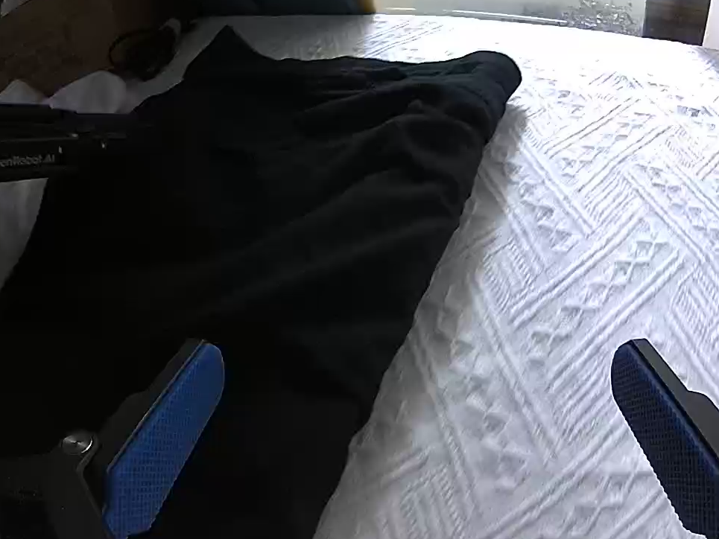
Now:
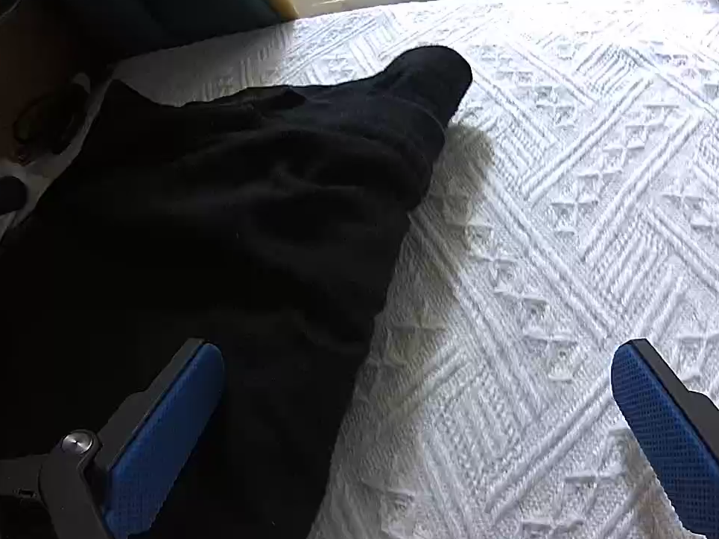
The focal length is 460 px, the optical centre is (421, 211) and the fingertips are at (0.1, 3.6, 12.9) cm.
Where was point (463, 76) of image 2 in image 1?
[515, 75]
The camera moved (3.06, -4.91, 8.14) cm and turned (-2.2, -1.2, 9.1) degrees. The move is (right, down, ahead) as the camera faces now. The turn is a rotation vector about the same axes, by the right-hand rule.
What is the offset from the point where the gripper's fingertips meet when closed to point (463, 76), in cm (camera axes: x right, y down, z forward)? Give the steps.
In image 1: (515, 75)
Lens distortion: too large to triangulate
Estimated depth ≈ 20.2 cm
Right of the camera ≈ 1.9 cm
Down from the camera ≈ -6.1 cm
From the fingertips = (right, down, depth) - fingertips = (1.9, -6.1, 20.2) - (0.1, 3.6, 12.9) = (1.8, -9.7, 7.3) cm
Would the fingertips close on that exact spot? no
